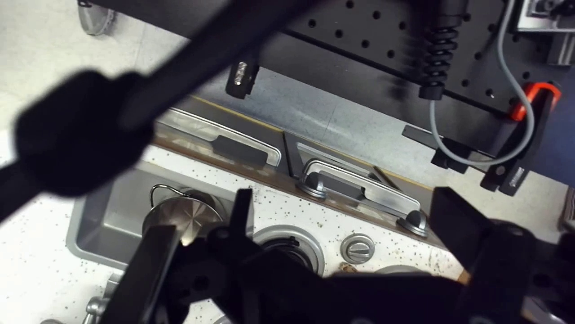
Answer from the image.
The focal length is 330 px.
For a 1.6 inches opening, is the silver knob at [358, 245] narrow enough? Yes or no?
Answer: No.
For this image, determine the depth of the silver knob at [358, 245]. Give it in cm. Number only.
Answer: 52.6
